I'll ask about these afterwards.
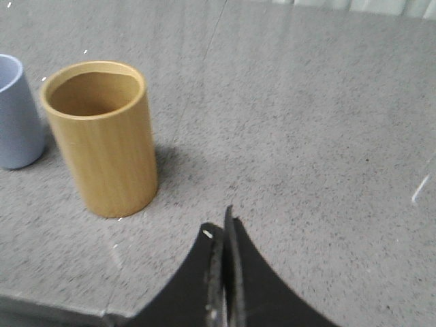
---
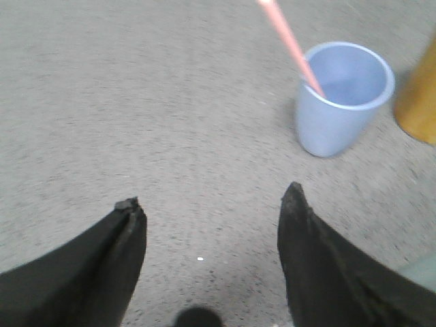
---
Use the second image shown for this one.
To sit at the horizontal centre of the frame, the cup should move left.
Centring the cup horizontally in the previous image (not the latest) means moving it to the right.
